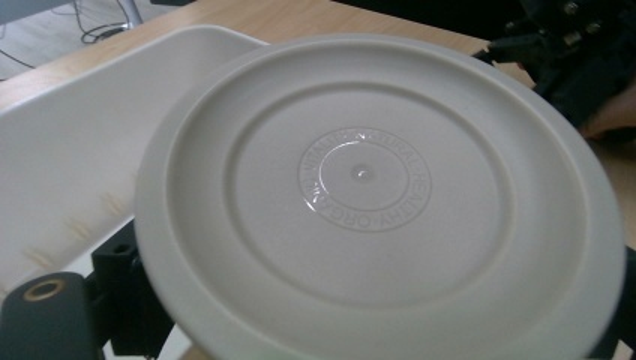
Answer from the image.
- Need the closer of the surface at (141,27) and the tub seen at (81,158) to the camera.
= tub seen at (81,158)
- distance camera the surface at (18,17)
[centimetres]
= 136.9
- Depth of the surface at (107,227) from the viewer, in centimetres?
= 21.9
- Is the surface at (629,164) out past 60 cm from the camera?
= no
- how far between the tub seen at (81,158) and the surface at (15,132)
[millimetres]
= 34
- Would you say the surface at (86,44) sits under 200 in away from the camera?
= yes
